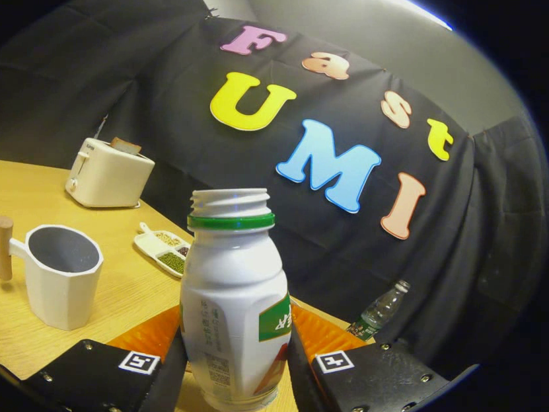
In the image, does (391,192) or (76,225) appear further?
(391,192)

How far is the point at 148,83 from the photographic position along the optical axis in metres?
0.82

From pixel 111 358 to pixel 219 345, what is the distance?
2.01 inches

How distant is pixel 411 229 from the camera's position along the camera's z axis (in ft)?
2.50

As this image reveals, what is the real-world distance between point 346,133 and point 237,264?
0.85m

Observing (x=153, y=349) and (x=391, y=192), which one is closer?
(x=153, y=349)

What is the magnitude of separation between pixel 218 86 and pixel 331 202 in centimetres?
74.2

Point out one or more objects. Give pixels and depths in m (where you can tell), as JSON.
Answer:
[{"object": "snack tray", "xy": [162, 249], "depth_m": 0.406}, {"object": "toaster", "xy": [109, 174], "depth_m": 0.407}, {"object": "small clear bottle", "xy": [378, 311]}]

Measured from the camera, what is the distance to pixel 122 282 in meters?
0.25

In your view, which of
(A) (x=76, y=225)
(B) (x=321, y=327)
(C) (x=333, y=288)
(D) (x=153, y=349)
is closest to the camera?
(D) (x=153, y=349)

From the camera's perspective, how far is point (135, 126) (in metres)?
0.81

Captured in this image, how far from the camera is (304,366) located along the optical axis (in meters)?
0.07

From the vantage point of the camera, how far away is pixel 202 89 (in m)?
0.81

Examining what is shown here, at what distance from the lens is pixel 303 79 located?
0.81 m

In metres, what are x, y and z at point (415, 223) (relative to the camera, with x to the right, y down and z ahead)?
(0.597, 0.071, 0.763)

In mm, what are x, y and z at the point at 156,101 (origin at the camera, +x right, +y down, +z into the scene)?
(-534, -593, 811)

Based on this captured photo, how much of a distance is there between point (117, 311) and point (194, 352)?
0.19 meters

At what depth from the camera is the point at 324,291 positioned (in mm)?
757
